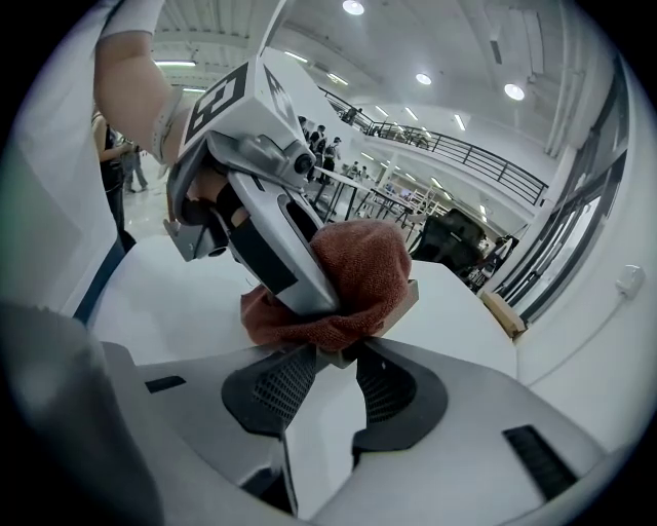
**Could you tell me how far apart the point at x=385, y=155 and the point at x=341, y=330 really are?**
Roughly 6.592 metres

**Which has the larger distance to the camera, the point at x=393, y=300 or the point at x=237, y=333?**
The point at x=237, y=333

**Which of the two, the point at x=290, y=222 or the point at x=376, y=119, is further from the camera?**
The point at x=376, y=119

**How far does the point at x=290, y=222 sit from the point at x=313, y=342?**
Roughly 0.085 metres

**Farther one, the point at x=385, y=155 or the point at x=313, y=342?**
The point at x=385, y=155

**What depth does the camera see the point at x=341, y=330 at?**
Roughly 0.097 metres

